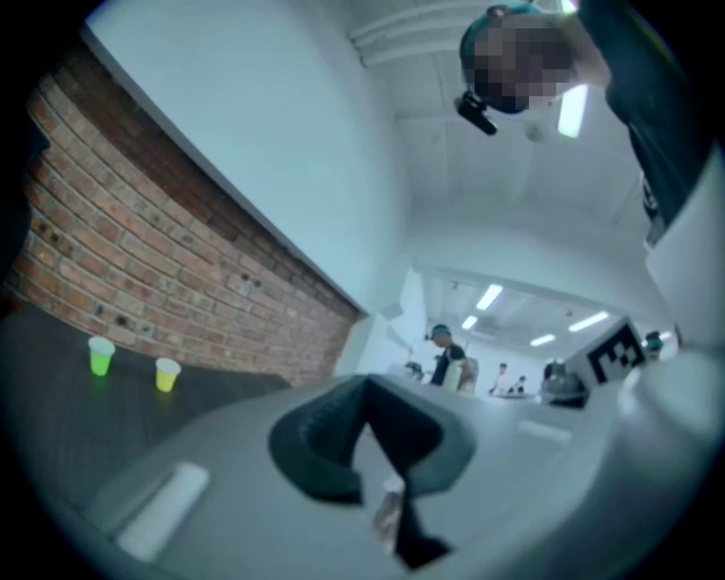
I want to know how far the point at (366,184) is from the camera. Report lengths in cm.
108.5 cm.
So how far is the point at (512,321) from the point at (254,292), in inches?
252.8 in.
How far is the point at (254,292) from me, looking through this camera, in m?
0.711 m.
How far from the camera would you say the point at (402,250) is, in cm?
183.2 cm.
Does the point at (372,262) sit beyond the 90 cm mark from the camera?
Yes.
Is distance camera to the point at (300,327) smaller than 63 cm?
No.
